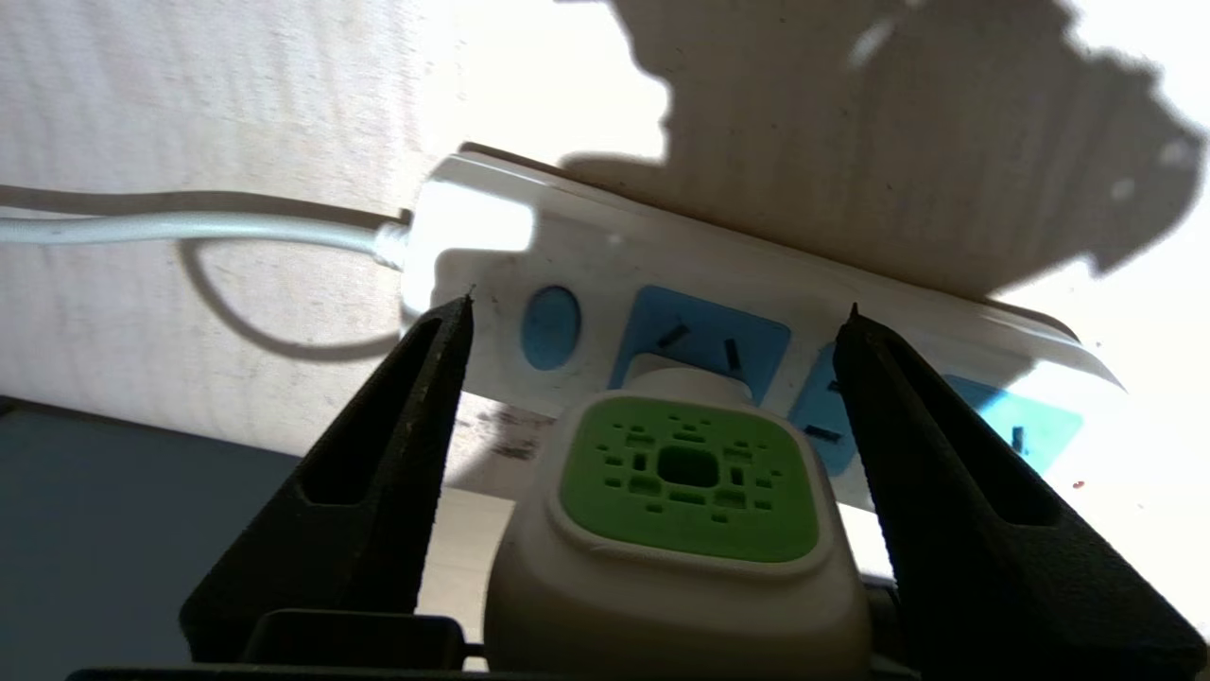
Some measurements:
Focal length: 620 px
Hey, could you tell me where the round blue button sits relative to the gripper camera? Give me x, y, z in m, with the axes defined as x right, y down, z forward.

[-0.013, -0.009, 0.147]

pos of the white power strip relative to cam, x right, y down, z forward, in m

[0.000, -0.016, 0.141]

